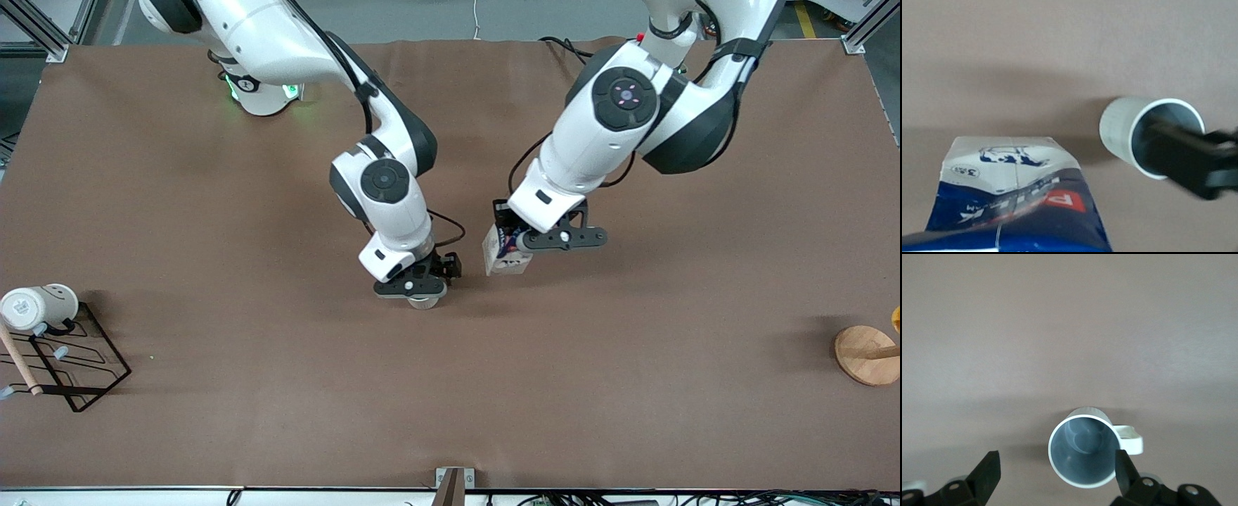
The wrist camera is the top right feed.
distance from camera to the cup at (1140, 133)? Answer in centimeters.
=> 39.7 centimeters.
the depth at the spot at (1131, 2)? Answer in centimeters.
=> 46.4 centimeters.
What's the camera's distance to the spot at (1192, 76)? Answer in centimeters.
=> 49.7 centimeters.
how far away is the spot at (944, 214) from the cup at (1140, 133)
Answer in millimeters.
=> 276 millimeters.
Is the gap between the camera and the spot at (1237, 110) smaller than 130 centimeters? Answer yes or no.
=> Yes.
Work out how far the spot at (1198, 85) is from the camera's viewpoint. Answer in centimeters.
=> 50.1 centimeters.
